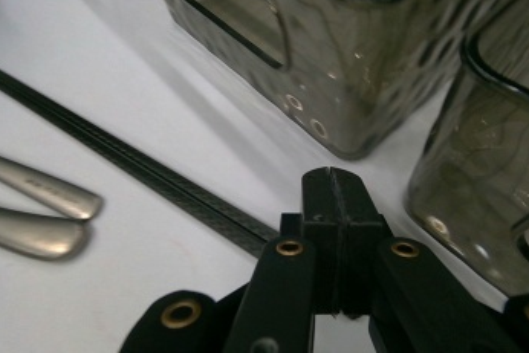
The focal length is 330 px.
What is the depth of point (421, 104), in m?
0.15
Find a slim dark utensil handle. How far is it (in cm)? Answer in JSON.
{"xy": [228, 220], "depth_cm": 13.3}
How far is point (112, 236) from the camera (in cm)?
13.6
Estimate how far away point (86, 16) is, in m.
0.21
